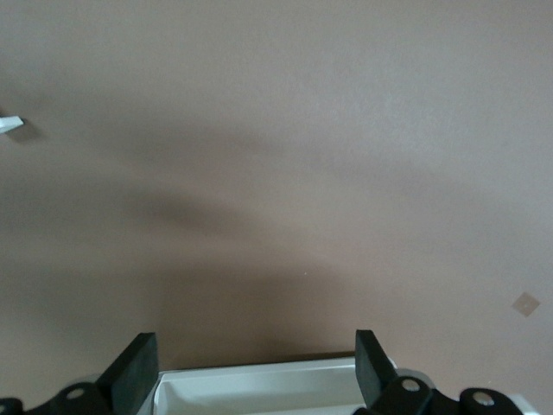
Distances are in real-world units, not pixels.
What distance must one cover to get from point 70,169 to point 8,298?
0.161 meters

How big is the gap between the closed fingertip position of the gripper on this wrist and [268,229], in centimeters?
19.2

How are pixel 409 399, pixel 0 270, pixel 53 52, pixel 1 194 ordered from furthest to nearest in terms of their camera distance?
pixel 0 270 > pixel 1 194 > pixel 53 52 > pixel 409 399

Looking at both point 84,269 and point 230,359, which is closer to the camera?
point 84,269

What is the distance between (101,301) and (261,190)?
21.2 centimetres

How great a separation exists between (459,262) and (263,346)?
244mm

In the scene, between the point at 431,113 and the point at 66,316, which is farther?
the point at 66,316

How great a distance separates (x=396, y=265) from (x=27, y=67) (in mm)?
407

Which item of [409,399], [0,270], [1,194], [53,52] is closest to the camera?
[409,399]

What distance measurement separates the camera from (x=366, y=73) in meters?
0.315

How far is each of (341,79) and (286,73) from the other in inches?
2.07

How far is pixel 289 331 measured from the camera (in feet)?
1.269

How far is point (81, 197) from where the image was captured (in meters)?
0.328

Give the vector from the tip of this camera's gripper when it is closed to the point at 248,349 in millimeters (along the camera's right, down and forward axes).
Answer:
(-26, 99, 226)

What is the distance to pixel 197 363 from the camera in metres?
0.390

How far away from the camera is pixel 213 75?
30.6cm

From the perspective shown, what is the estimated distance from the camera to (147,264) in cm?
35.2

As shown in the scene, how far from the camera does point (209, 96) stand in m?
0.310

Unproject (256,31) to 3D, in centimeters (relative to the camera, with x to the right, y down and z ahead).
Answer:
(-2.1, -16.1, 29.8)

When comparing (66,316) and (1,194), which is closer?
(1,194)

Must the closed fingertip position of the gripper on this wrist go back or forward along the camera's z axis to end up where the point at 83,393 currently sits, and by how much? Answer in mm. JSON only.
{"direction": "back", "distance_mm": 61}

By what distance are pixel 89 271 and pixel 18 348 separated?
128mm

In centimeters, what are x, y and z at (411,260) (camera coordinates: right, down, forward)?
(14.8, 5.5, 37.3)

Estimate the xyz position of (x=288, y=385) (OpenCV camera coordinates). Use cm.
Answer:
(1.0, 19.7, 37.8)

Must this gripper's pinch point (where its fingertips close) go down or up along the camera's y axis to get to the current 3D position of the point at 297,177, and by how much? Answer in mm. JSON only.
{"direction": "up", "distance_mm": 96}

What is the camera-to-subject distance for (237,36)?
298 millimetres

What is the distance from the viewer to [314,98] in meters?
0.318
